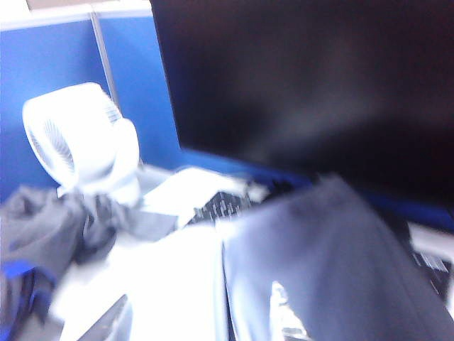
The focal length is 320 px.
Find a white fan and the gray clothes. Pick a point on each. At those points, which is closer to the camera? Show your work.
White fan: at (81, 143), depth: about 66.8 cm
Gray clothes: at (43, 234), depth: about 49.6 cm
Compare the depths: 49.6 < 66.8
Closer: gray clothes
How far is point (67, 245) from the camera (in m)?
0.511
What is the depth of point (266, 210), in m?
0.463
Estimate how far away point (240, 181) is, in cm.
78.3
